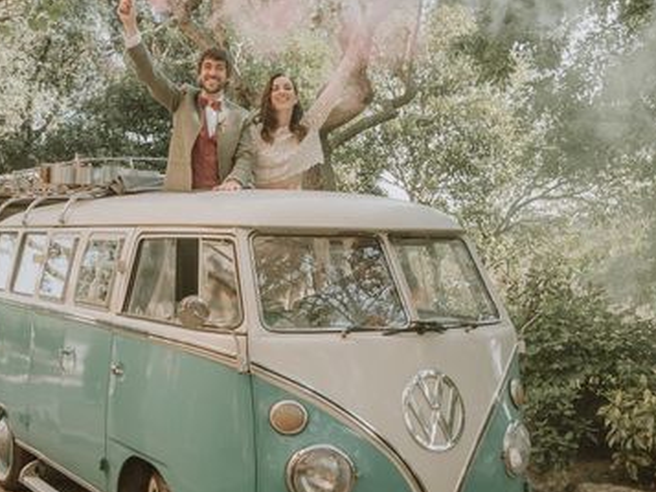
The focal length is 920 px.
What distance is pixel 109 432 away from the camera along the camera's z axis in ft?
15.7

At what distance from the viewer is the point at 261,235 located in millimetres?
4278

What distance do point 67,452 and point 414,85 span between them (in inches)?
390

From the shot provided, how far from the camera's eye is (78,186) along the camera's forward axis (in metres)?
6.35

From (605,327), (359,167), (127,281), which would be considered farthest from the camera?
(359,167)

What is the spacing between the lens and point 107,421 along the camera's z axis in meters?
4.81

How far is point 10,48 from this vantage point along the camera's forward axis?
62.8 feet

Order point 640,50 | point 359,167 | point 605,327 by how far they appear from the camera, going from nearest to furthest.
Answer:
point 605,327 → point 640,50 → point 359,167

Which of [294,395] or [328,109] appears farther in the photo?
[328,109]

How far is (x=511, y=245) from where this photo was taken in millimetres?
18768

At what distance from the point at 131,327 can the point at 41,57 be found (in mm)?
17366

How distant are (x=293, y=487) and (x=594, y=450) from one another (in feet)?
13.8

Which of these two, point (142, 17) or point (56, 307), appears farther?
point (142, 17)

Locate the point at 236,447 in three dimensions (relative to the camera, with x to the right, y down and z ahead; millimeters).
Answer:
(-393, 859, 3886)

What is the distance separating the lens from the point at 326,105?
39.0ft

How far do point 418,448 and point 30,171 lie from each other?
446cm

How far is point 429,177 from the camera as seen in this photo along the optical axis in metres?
18.7

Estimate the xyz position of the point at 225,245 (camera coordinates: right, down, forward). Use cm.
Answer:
(-49, 0, 430)

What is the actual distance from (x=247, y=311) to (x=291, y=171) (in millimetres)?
1948

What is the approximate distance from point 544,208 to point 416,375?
57.9 ft

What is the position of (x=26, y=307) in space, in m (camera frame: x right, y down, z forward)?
(-2.05, 0.42, 6.16)

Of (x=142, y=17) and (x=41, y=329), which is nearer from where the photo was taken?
(x=41, y=329)

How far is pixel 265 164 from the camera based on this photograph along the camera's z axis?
5876mm
